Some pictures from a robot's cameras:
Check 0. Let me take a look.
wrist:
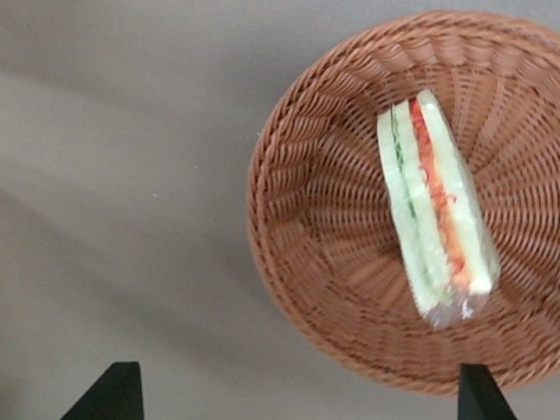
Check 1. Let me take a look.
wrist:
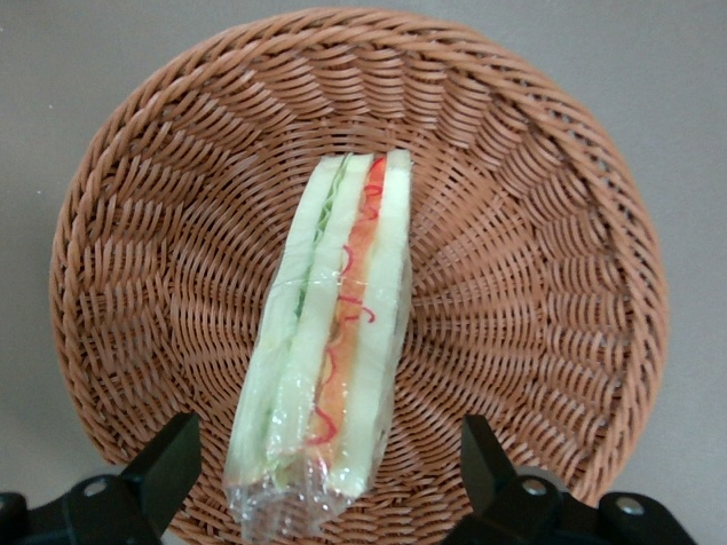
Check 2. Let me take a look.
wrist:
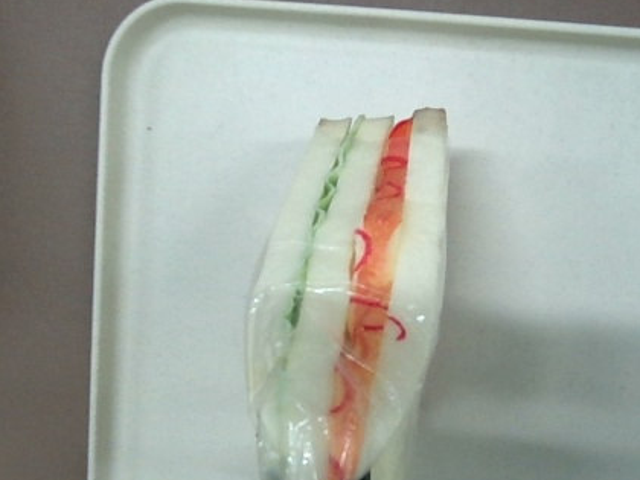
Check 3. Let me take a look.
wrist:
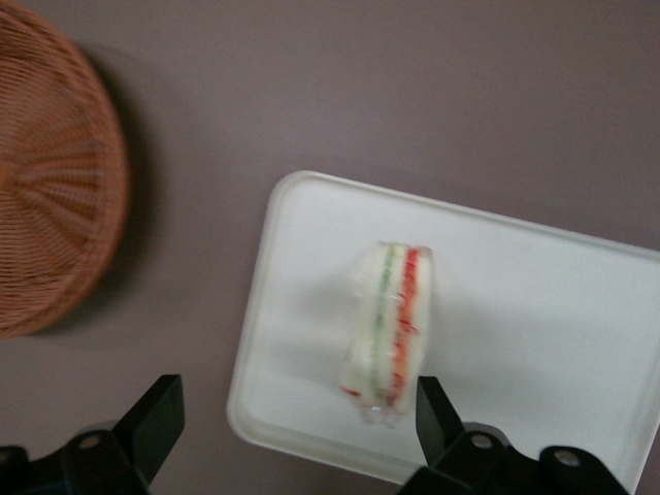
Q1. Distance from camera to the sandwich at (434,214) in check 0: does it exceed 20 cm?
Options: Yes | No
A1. Yes

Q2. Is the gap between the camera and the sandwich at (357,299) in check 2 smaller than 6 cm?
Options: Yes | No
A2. No

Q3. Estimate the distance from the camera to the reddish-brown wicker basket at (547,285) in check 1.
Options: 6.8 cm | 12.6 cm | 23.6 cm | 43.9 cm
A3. 23.6 cm

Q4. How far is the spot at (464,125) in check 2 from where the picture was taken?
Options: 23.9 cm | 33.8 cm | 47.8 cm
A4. 23.9 cm

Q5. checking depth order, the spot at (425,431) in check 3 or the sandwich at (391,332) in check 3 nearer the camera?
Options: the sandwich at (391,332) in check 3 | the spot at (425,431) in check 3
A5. the spot at (425,431) in check 3

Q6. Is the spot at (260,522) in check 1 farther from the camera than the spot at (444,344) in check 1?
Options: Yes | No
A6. No

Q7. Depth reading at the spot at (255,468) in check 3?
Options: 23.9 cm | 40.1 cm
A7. 40.1 cm

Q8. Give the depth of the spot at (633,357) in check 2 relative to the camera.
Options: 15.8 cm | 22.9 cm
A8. 22.9 cm

